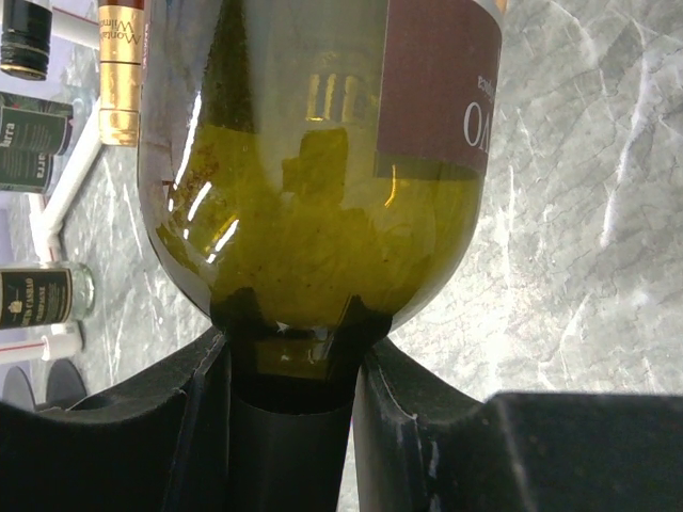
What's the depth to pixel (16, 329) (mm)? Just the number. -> 547
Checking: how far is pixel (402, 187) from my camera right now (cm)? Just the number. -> 8.8
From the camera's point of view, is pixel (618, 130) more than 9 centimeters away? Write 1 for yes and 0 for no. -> 1
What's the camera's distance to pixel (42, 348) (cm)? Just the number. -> 58.8
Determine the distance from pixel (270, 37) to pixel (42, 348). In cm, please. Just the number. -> 65.9
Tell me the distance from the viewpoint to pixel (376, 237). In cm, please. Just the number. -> 8.9
